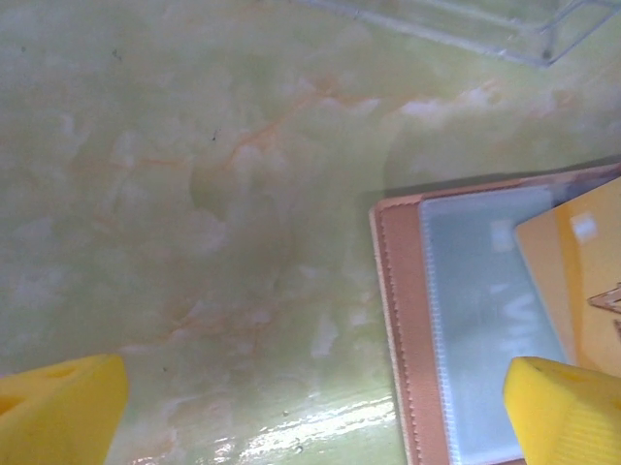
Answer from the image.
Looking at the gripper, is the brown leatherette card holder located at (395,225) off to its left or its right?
Right

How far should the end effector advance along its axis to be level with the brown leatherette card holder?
2.1 inches

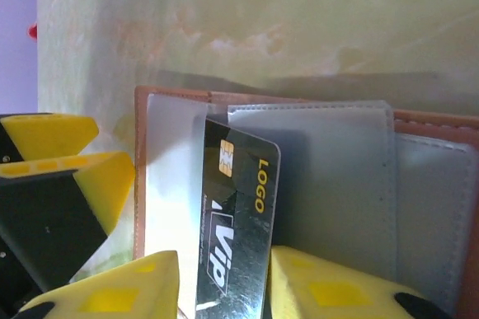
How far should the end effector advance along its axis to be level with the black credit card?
0.9 inches

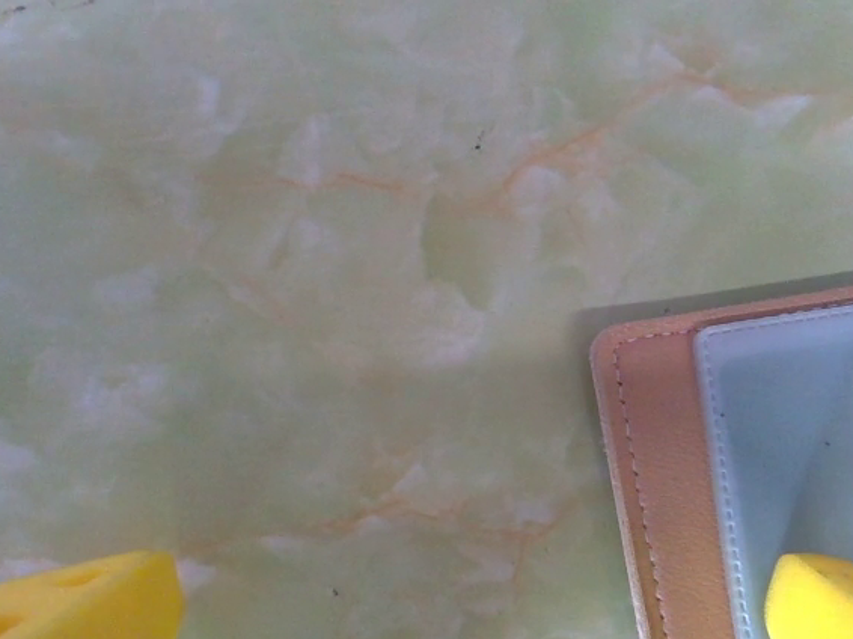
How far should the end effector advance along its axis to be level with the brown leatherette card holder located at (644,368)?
0.8 inches

